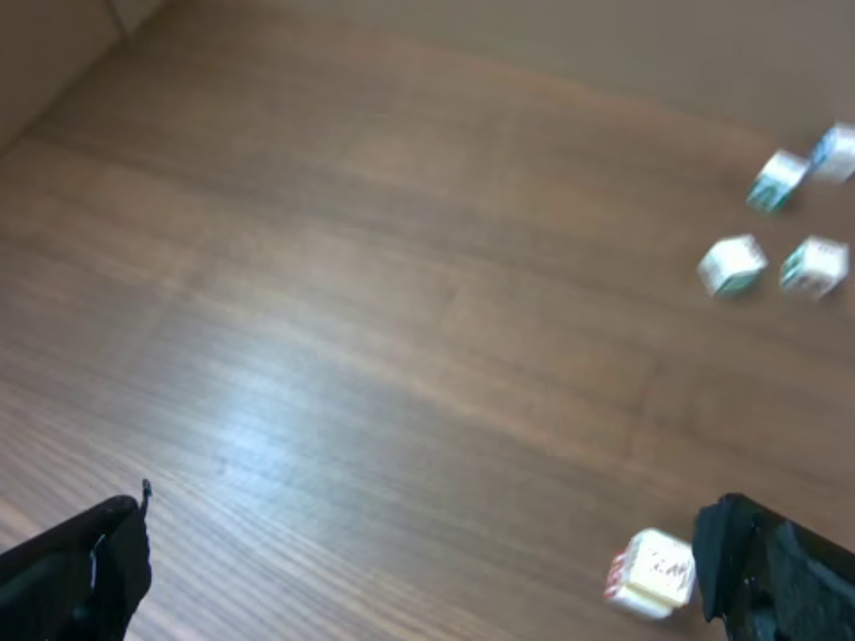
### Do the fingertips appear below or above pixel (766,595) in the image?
In the image, the fingertips are above pixel (766,595).

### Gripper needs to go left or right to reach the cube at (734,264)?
From what I can see, right.

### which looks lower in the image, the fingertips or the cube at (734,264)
The fingertips are lower in the image.

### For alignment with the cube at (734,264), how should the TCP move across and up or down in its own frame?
Move 23.5cm to the right and 8.4cm down.

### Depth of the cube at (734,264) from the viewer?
Estimated at 44.6cm.

